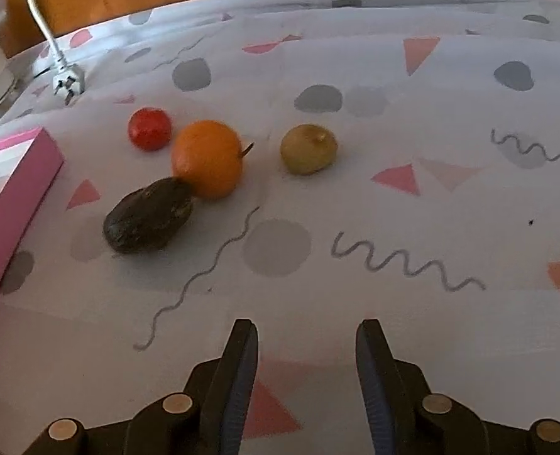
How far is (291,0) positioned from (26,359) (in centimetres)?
37.0

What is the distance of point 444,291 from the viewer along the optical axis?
14.2cm

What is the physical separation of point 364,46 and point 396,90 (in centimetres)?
3.9

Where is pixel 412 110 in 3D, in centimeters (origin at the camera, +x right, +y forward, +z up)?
(7.9, 21.6, 7.0)

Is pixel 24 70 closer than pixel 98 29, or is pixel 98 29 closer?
pixel 98 29

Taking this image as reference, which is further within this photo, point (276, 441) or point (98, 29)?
point (98, 29)

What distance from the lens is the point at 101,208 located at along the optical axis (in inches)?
8.15

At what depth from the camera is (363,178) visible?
0.189 m

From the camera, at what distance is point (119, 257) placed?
182mm

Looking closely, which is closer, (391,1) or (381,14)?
(381,14)

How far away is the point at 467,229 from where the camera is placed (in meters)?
0.158

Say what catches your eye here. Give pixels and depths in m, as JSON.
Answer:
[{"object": "pink-rimmed box", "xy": [0, 216], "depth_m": 0.184}, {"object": "cloth", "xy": [503, 229], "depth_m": 0.154}, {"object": "dark avocado", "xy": [148, 216], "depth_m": 0.154}, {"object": "tan fruit", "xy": [308, 148], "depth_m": 0.188}, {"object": "tomato", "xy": [149, 128], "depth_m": 0.223}]

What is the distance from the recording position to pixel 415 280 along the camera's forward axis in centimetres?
14.8

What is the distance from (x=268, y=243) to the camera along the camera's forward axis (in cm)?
17.5

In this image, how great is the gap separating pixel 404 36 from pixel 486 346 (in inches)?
7.92

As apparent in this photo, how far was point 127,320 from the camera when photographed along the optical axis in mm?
158

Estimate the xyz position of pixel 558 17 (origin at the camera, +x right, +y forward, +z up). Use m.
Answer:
(0.269, 0.264, 0.208)

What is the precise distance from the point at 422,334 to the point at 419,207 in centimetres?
6.3
